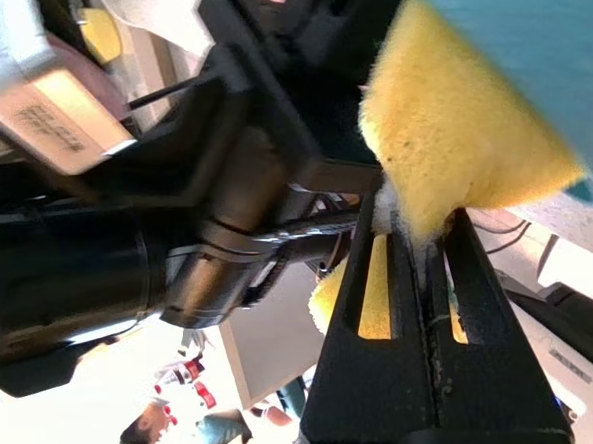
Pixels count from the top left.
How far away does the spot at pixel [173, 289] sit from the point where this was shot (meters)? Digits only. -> 0.226
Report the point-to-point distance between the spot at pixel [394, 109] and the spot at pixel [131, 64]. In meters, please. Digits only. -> 1.098
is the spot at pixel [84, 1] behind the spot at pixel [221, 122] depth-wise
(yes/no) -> yes
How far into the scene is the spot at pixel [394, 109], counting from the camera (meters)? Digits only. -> 0.104
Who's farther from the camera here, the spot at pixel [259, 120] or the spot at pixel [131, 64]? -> spot at pixel [131, 64]
